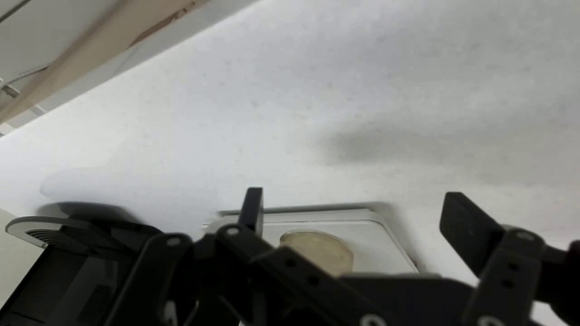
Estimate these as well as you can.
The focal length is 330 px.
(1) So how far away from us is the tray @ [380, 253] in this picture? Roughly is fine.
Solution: The camera is 26 cm from the tray @ [380, 253].
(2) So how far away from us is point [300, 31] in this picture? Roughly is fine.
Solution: The camera is 15 cm from point [300, 31].
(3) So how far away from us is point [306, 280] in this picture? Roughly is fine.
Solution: The camera is 8 cm from point [306, 280].
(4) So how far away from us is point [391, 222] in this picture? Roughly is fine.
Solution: The camera is 26 cm from point [391, 222].
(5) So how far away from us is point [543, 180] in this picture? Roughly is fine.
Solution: The camera is 18 cm from point [543, 180].
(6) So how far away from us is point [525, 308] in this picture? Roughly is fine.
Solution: The camera is 8 cm from point [525, 308].
